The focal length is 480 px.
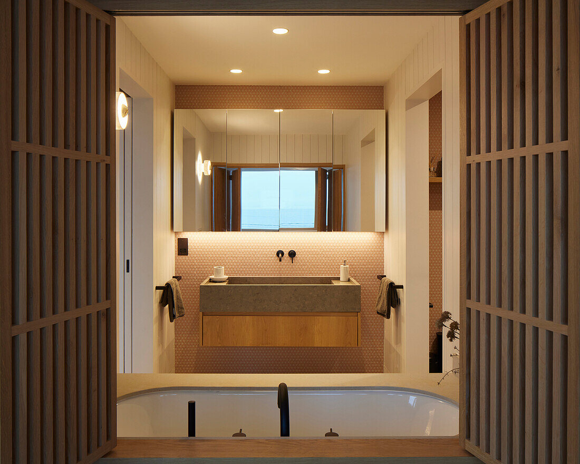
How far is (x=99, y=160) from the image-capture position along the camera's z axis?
1495 millimetres

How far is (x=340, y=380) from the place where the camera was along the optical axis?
6.80 ft

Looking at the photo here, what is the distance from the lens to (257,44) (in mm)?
3113

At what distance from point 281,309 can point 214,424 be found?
176 centimetres

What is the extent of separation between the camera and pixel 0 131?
3.91ft

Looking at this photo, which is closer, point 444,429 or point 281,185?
point 444,429

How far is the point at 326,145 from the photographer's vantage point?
159 inches

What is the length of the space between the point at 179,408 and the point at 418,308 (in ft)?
6.42

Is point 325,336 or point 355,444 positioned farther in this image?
point 325,336

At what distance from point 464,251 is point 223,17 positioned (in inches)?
76.9

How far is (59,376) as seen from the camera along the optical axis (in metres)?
1.34

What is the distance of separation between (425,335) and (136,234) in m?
2.16

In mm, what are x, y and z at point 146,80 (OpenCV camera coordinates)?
(-949, -1002, 3156)

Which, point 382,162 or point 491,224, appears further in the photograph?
point 382,162

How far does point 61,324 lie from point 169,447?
54cm

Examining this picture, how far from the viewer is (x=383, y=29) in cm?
283

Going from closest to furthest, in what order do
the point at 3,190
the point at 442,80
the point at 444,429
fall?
the point at 3,190 → the point at 444,429 → the point at 442,80

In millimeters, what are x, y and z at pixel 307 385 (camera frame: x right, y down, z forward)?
(72, 647, 2012)

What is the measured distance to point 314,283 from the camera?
4.16m

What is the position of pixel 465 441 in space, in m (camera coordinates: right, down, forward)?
(0.56, 0.67, 1.52)

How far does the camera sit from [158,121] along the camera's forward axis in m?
3.47

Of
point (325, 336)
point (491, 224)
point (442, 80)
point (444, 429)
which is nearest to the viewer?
point (491, 224)

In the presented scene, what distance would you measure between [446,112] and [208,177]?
2.10 meters
